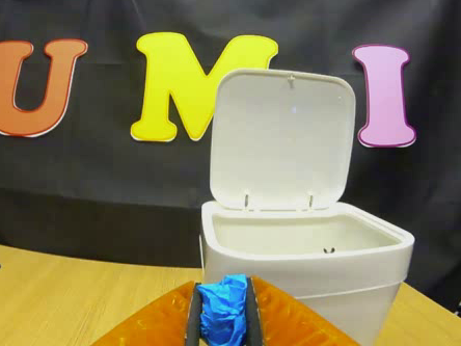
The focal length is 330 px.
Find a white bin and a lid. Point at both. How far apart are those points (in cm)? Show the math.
White bin: at (287, 235), depth ≈ 39.7 cm
Lid: at (282, 126), depth ≈ 40.2 cm
Offset across the image ≈ 15.5 cm
Depth offset = 40.2 − 39.7 = 0.5 cm
Distance = √(offset across the image² + depth offset²) = √(15.5² + 0.5²) = 15.5 cm
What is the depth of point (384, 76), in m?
0.760
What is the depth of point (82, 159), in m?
0.728
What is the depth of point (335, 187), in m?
0.420
